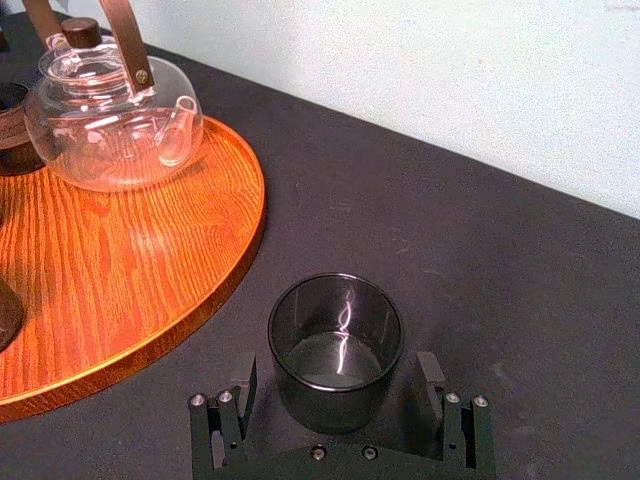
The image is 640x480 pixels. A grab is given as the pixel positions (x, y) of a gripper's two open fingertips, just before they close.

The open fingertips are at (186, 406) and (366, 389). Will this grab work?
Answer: No

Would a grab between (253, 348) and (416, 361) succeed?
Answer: Yes

